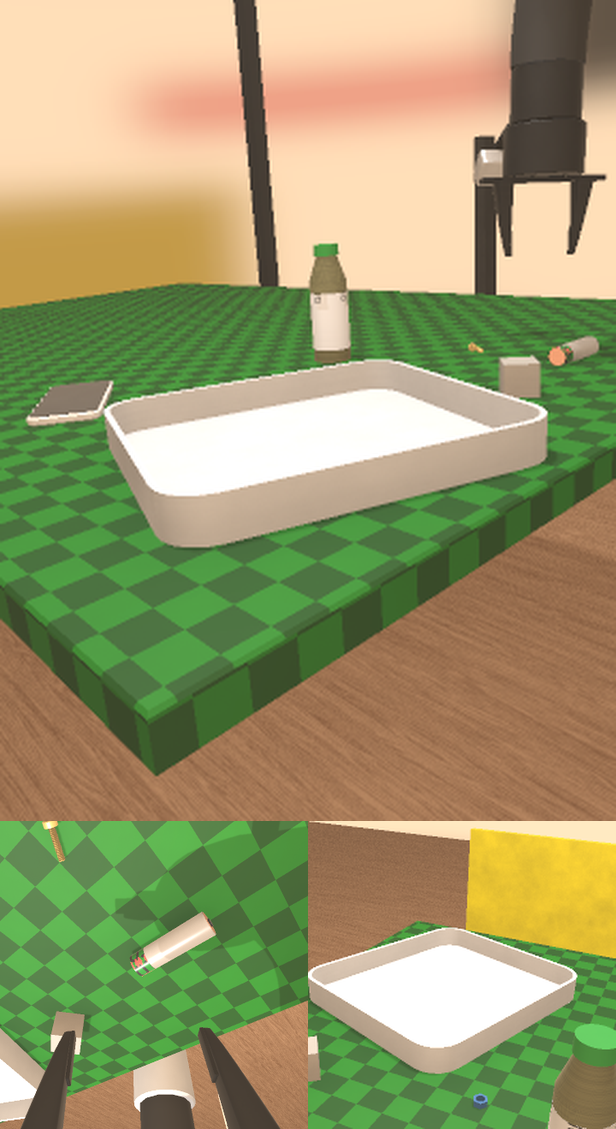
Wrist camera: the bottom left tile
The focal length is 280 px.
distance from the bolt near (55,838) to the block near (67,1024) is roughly 183 mm
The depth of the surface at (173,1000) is 298 mm.
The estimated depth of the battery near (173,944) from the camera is 226 mm.
